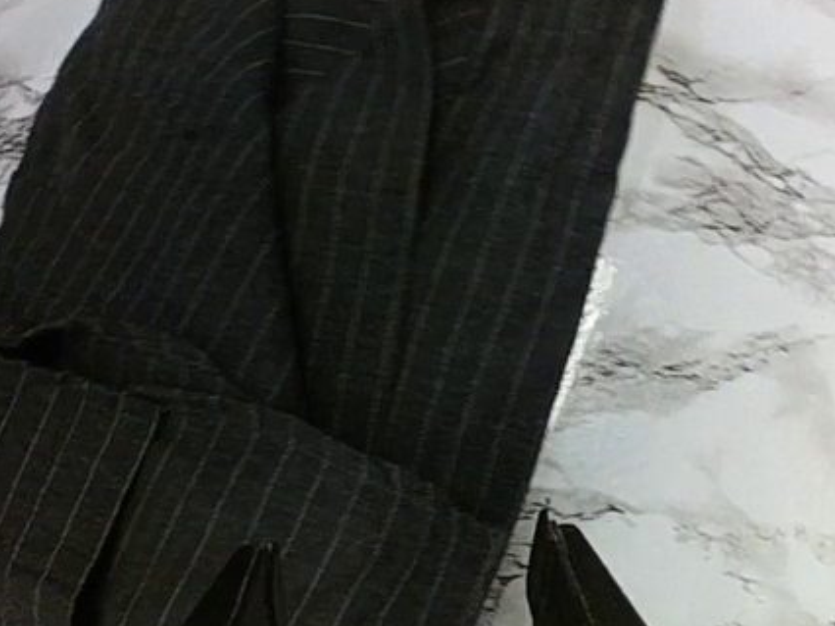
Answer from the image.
The distance from the camera to the cloth at <273, 311> is 206 mm.
Relative to the end effector, the cloth at <273, 311> falls on the left.
